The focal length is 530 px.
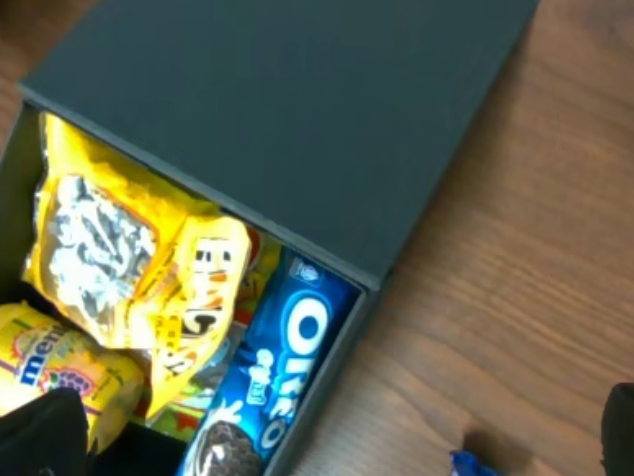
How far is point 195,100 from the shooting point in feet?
0.849

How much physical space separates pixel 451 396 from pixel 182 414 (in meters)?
0.161

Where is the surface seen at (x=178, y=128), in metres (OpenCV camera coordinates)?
(-0.065, -0.052, 0.254)

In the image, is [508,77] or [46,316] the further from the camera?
[46,316]

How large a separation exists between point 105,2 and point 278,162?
0.439 feet

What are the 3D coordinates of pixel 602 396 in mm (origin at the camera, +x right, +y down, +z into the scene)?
(153, 85, 278)

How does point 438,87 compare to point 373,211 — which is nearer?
point 373,211

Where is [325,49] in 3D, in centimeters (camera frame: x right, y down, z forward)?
(0.5, -9.5, 26.7)

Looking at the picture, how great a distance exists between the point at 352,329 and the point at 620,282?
14.8 cm

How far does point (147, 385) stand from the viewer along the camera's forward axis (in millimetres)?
317

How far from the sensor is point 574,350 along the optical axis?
280 millimetres

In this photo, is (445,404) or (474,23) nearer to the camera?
(474,23)

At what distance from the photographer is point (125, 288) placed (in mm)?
274

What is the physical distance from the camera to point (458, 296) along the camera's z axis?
0.295 metres

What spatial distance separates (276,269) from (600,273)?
17.2cm

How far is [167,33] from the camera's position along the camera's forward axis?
0.895 ft

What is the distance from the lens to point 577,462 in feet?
0.925

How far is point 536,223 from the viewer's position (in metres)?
0.283

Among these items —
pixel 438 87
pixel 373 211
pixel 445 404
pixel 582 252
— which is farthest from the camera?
pixel 445 404

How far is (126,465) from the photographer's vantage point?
12.72 inches

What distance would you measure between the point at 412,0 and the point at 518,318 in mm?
180

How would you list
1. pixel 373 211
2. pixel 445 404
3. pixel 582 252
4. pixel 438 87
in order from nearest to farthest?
1. pixel 373 211
2. pixel 438 87
3. pixel 582 252
4. pixel 445 404

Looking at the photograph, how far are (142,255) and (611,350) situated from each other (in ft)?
0.821
